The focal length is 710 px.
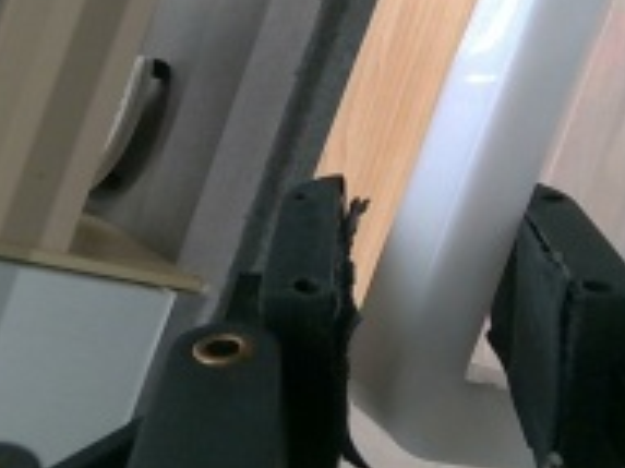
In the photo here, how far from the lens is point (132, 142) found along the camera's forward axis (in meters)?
1.958

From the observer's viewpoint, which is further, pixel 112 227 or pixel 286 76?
pixel 112 227

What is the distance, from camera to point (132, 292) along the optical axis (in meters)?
1.489

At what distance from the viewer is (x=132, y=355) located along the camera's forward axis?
1.528 meters

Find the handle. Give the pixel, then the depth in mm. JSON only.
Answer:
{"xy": [538, 50], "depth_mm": 92}

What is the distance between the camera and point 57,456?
1.480m

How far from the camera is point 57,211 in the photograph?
1.366 m

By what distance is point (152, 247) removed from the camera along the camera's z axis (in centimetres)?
177.6

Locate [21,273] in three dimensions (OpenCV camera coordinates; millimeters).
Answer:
(-534, 70, 1338)

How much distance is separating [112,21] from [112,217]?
0.737 meters

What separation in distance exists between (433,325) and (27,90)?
1313 millimetres

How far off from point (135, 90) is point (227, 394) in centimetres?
188.5

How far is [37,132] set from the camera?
130.3 centimetres

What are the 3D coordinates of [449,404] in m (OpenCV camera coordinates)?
(0.019, 0.023, 0.099)

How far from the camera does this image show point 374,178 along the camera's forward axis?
46.0 cm

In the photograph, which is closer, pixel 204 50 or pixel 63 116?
pixel 63 116

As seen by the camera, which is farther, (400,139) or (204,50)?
(204,50)

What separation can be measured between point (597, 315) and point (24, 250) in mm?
1394
